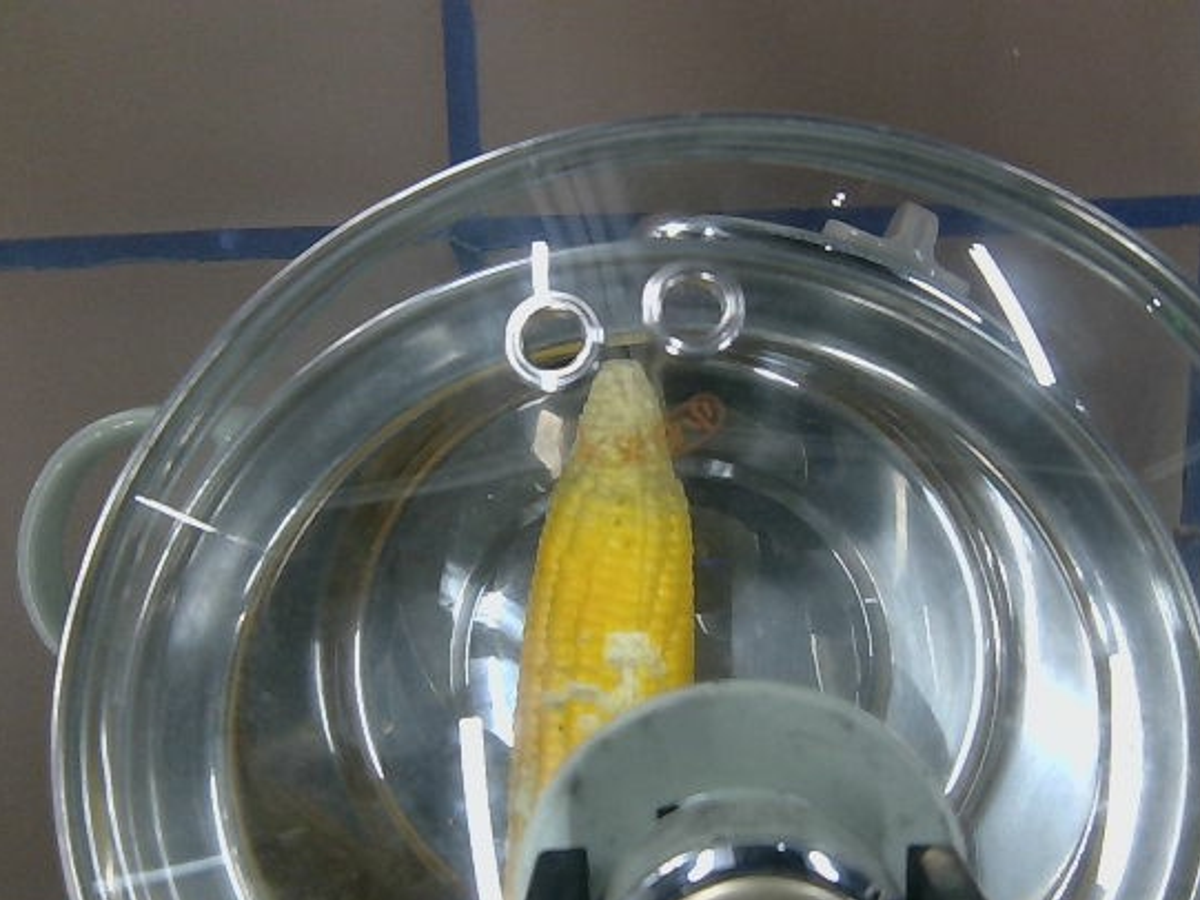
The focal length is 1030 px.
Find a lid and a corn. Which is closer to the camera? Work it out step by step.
Lid: at (1068, 442), depth ≈ 20.9 cm
Corn: at (613, 575), depth ≈ 26.0 cm
Comparison: 20.9 < 26.0
Answer: lid
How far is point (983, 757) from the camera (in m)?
0.281
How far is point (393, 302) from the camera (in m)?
0.184
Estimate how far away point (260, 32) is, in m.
0.319
